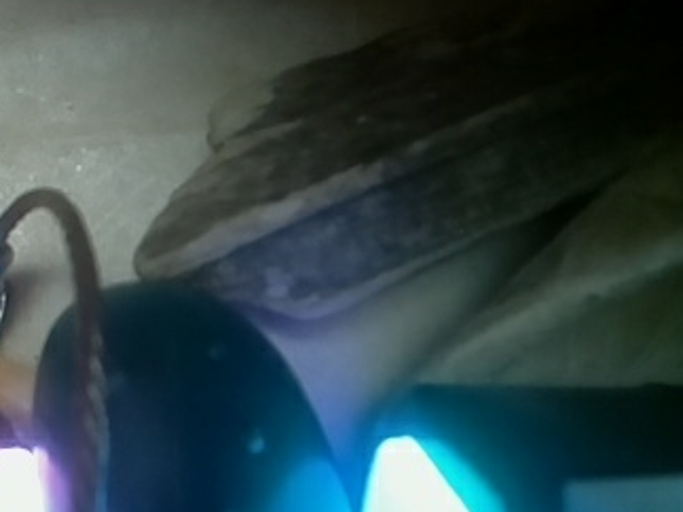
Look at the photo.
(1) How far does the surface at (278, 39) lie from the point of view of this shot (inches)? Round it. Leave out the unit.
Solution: 3
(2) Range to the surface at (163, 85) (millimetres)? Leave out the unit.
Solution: 66
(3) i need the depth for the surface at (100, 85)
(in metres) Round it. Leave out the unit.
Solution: 0.06
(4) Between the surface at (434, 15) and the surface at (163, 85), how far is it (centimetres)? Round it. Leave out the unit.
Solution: 3
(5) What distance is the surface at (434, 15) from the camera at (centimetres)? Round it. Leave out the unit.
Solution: 7
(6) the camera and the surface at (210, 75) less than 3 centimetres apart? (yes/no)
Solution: no
